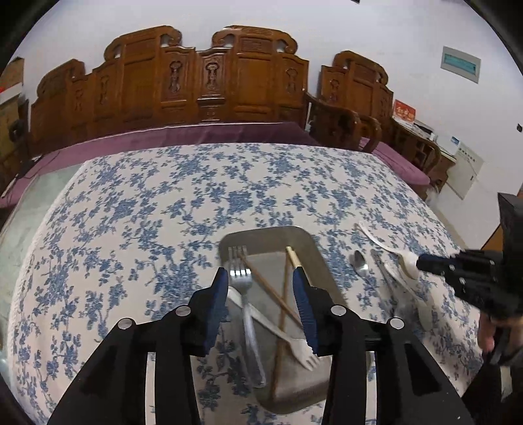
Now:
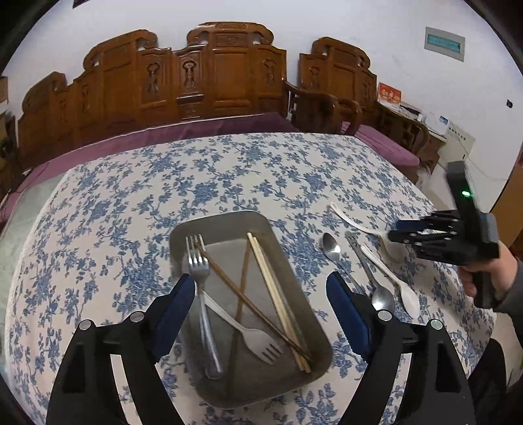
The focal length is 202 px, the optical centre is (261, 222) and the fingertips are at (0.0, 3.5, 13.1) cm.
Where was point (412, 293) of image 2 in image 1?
[426, 309]
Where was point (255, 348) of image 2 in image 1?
[301, 356]
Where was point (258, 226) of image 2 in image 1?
[299, 241]
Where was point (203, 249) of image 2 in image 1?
[247, 260]
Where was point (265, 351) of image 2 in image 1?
[309, 359]
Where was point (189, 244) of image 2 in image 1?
[232, 254]
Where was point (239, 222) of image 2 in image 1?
[283, 236]
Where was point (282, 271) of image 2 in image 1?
[325, 286]
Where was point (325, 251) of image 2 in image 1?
[356, 268]
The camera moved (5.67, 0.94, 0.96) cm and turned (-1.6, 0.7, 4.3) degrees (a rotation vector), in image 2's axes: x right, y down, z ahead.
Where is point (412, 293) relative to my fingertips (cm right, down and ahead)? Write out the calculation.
Same point in image 1: (426, 309)
Lens distortion: too large to triangulate
Depth by eye ≈ 22.1 cm
Right of the camera ≈ 22.4 cm
Down from the camera ≈ 10.5 cm
From the fingertips = (right, down, depth) − fingertips = (22.4, 10.5, 22.1) − (0.0, 3.5, 13.1) = (22.4, 7.0, 9.0) cm
Would the fingertips close on that exact spot? no
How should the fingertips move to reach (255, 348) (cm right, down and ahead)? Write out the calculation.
Same point in image 1: (301, 356)
Lens distortion: too large to triangulate
Depth by eye ≈ 17.5 cm
Right of the camera ≈ -0.5 cm
Down from the camera ≈ 12.7 cm
From the fingertips = (right, down, depth) − fingertips = (-0.5, 12.7, 17.5) − (0.0, 3.5, 13.1) = (-0.5, 9.2, 4.4) cm
Would the fingertips close on that exact spot? no
